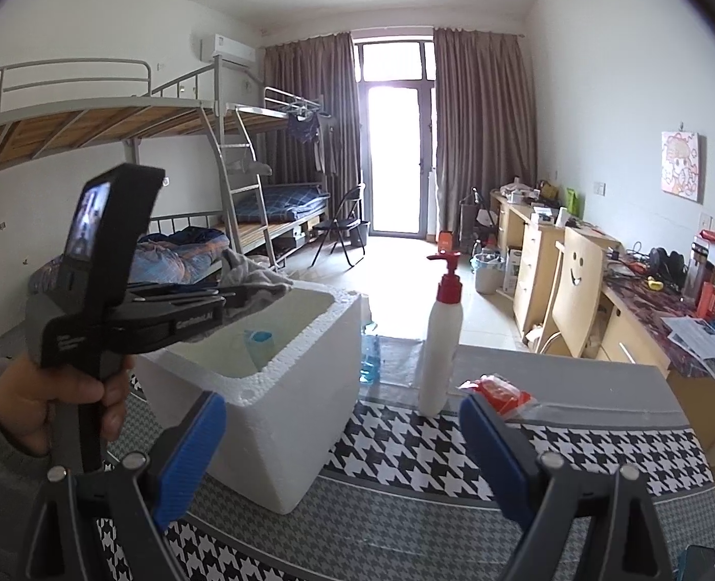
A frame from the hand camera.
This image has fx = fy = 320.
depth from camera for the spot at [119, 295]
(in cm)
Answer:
12.5 cm
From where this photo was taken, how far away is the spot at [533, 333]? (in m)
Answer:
1.615 m
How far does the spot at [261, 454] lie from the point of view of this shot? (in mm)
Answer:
184 mm
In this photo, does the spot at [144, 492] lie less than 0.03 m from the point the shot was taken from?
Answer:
No
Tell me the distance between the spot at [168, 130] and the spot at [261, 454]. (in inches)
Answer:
107.2 in
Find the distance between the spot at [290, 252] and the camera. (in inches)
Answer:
122.7 in
